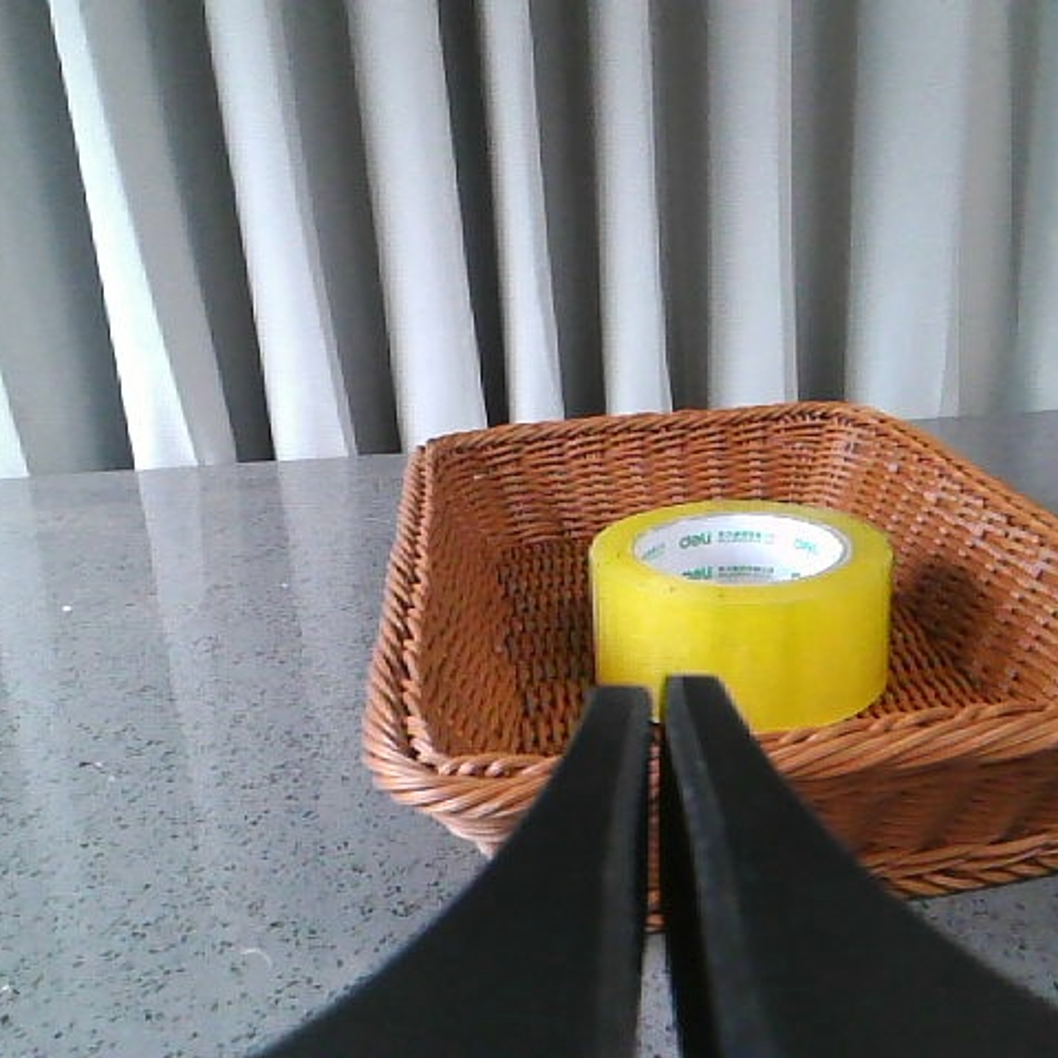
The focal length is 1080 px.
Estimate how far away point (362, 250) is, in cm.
77.6
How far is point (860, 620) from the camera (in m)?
0.37
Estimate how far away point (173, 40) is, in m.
0.70
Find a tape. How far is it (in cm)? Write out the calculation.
Location: (752, 594)
Endpoints: (594, 609), (887, 621)
Size in the image = sqrt((887 - 594)^2 + (621 - 609)^2) = 293 px
Physical size ≈ 10.3 cm
Distance from the camera = focal length * physical size / size in the image = 1080 * 10.3 / 293 = 38.0 cm
